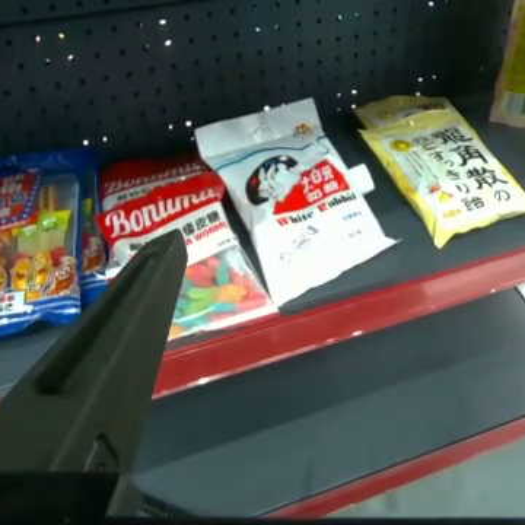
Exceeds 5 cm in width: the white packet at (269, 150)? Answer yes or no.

Yes.

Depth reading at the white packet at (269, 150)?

51.4 cm.

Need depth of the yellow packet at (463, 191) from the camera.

51.2 cm.

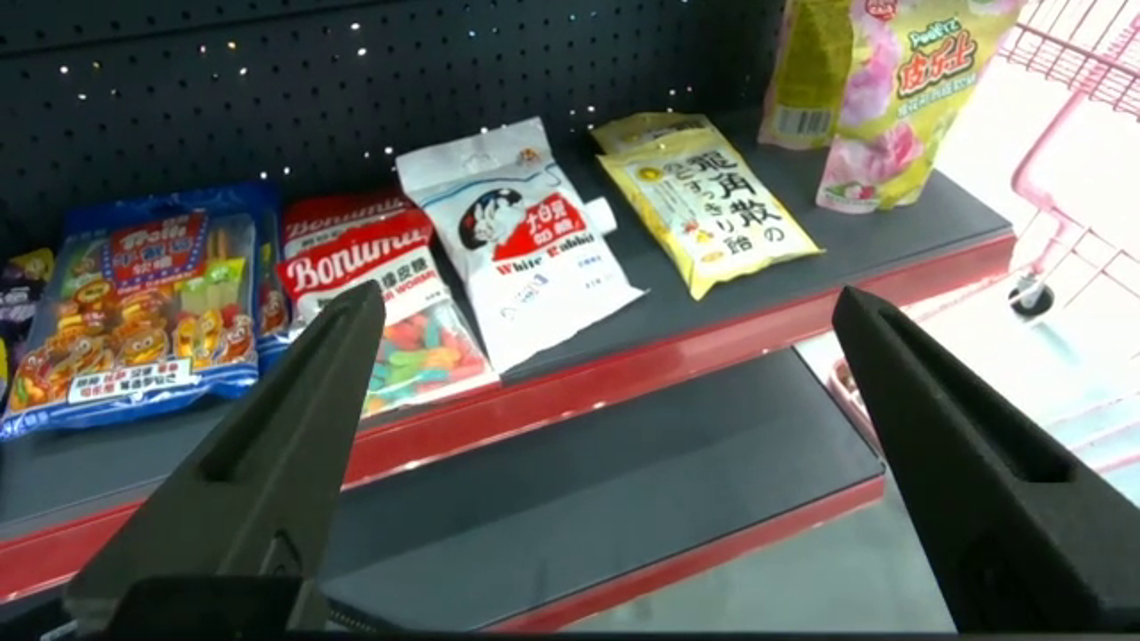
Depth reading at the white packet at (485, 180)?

51.5 cm.

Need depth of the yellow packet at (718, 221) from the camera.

51.3 cm.

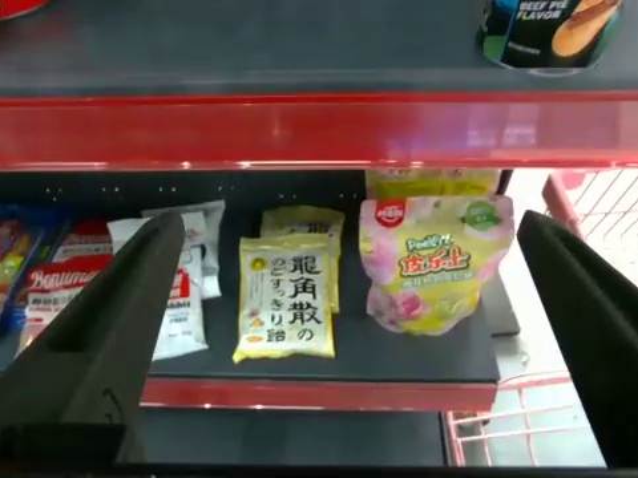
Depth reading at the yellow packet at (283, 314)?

58.6 cm.

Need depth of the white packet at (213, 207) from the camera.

70.4 cm.

